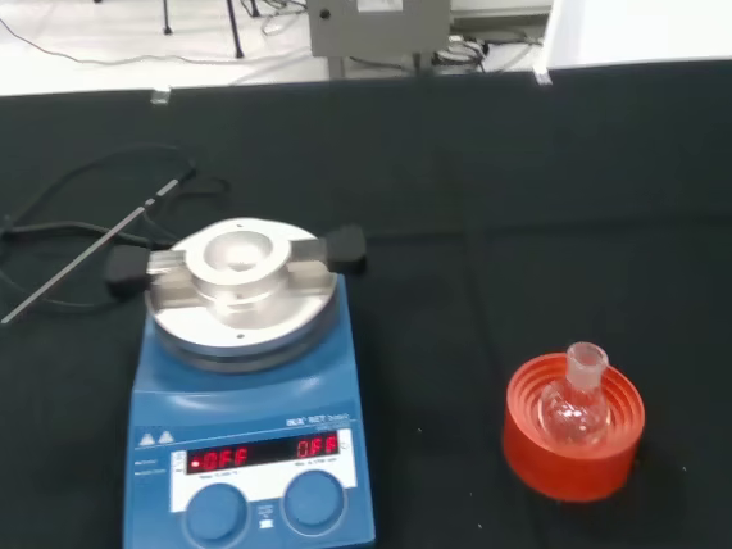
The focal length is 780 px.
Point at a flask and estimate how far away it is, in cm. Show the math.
Location: (574, 402)
Edges: (573, 344), (573, 445)
Apparent size = 445 - 344 = 101 px
Physical size ~ 7.2 cm
Depth = focal length * physical size / apparent size = 780 * 7.2 / 101 = 55.6 cm
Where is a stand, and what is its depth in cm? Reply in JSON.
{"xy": [571, 477], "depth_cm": 53.2}
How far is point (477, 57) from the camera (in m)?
2.70
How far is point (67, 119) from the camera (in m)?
0.96
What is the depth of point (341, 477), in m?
0.52
